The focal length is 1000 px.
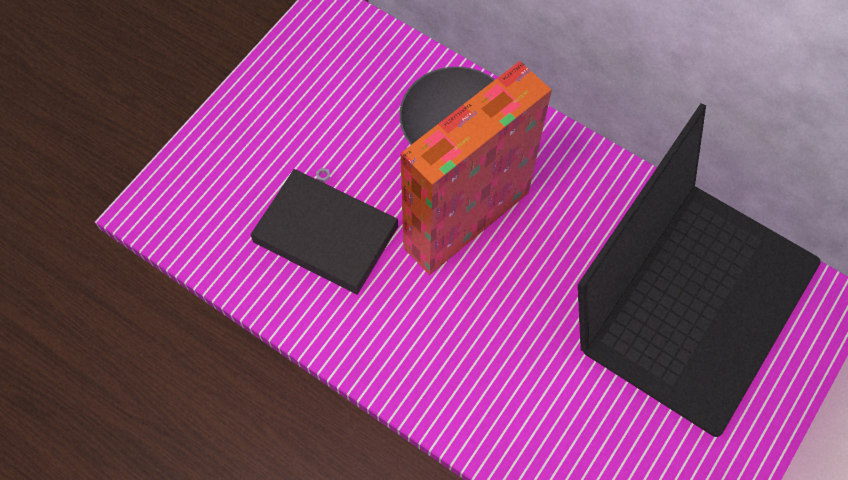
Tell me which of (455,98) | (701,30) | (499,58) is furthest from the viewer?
(499,58)

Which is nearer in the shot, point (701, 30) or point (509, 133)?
point (509, 133)

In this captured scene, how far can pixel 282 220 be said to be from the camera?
143.1cm

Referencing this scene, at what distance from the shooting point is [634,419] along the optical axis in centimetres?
134.6

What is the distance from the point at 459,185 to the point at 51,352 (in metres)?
1.230

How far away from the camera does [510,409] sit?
4.429 feet

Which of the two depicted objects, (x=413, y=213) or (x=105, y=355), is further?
(x=105, y=355)

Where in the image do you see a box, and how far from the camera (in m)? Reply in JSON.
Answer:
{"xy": [472, 166], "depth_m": 1.227}

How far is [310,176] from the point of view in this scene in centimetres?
146.2

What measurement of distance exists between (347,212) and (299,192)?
7.7 centimetres

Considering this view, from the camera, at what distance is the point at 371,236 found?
1.422m

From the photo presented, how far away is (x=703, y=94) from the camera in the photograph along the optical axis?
1.527m

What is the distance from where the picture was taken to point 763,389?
136.4cm

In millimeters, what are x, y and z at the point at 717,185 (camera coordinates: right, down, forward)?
(495, -92, 1693)

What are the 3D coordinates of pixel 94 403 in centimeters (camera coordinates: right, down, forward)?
(-67.6, 33.5, 206.0)

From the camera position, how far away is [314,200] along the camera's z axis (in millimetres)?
1445

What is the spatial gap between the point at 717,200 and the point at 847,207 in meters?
0.228

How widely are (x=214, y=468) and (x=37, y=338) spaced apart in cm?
48.0
